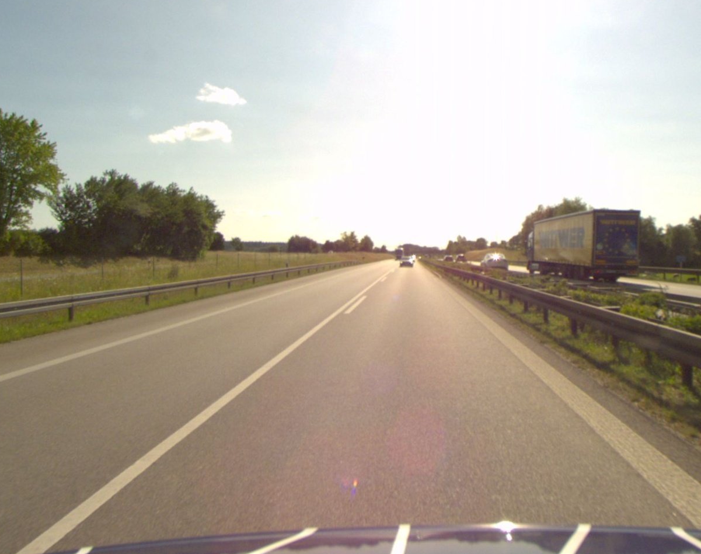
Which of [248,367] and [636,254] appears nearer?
[248,367]

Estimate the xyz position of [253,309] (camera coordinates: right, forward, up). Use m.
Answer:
(-2.97, 17.62, -1.03)

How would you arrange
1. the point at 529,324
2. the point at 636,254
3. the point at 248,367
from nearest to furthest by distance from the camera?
the point at 248,367 < the point at 529,324 < the point at 636,254

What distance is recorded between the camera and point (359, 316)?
1465cm

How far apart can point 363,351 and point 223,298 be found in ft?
47.4

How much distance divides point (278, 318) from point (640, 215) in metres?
20.2

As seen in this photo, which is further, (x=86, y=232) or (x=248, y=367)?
(x=86, y=232)

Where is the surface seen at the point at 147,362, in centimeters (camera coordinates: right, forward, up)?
(-324, 920, -140)

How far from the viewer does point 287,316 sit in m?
15.2

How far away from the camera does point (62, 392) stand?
7516mm

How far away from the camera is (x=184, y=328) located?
44.7 ft

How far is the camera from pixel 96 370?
884 centimetres

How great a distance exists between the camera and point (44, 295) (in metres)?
22.8

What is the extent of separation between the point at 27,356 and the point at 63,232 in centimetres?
5197

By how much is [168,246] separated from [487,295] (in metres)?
67.0

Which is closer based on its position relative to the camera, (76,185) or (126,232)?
(76,185)

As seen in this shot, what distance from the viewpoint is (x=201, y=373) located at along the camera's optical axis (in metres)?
8.12

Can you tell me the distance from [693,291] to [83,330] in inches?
927

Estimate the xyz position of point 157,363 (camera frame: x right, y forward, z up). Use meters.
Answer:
(-3.06, 9.08, -1.40)

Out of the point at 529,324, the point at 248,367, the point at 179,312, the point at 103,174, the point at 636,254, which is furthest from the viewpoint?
the point at 103,174

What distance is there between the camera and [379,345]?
32.4 ft

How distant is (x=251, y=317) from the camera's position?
1548 centimetres

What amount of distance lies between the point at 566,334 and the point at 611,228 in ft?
58.7
